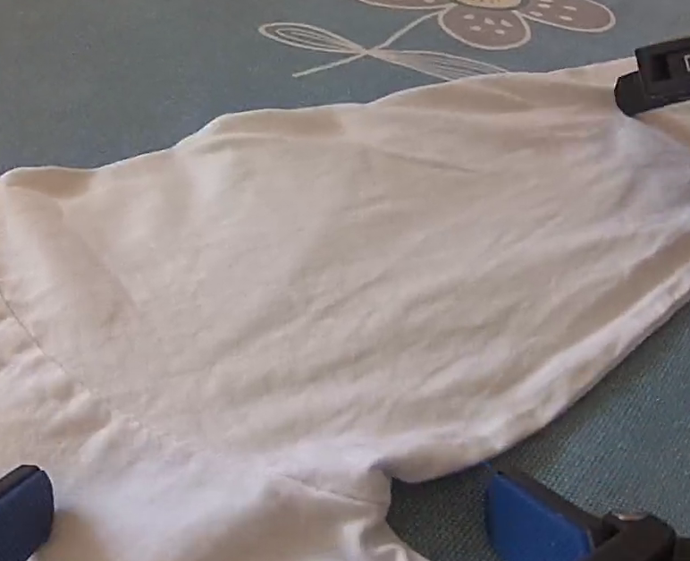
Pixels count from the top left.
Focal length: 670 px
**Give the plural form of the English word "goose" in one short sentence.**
The plural of "goose" is "geese".

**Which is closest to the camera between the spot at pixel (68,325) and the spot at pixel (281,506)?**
spot at pixel (281,506)

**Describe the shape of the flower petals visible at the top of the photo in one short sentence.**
The petals are rounded, like broad ovals.

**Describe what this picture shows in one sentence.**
A wrinkled white garment lies spread on a blue-green surface with a flower design, with black and blue gripper parts at the edges of the view.

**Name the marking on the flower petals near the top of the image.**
Small pale specks

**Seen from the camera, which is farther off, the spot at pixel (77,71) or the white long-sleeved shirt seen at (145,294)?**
spot at pixel (77,71)

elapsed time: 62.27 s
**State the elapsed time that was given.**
62.27 s

